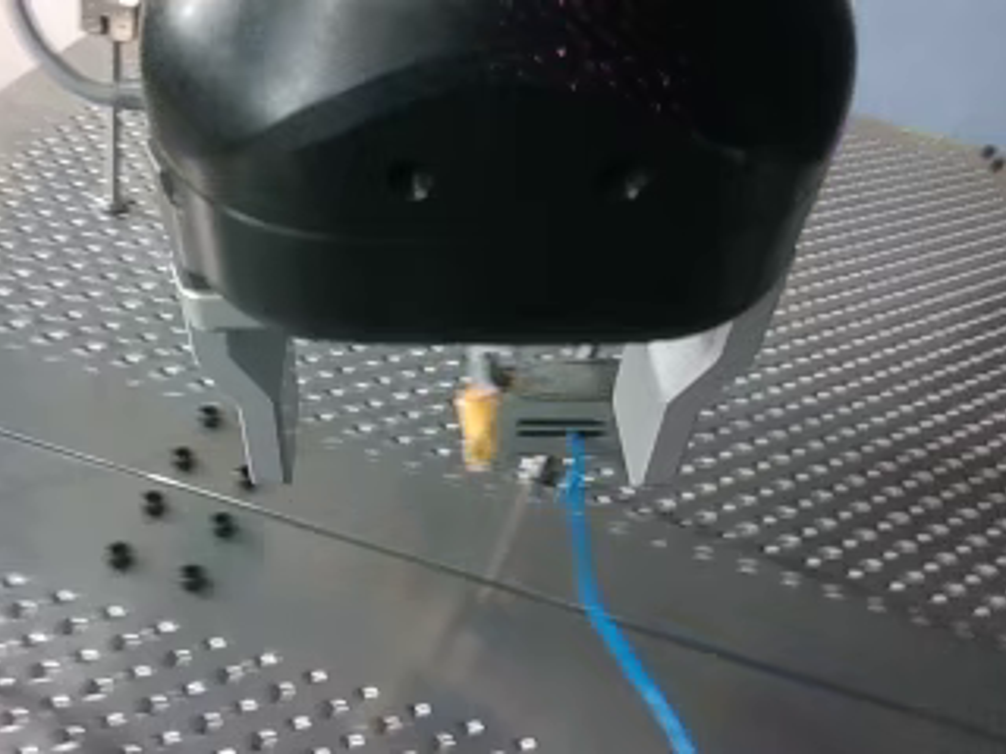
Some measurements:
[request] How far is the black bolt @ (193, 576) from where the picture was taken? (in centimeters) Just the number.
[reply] 37.2
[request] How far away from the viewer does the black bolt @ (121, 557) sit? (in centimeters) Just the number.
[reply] 37.0
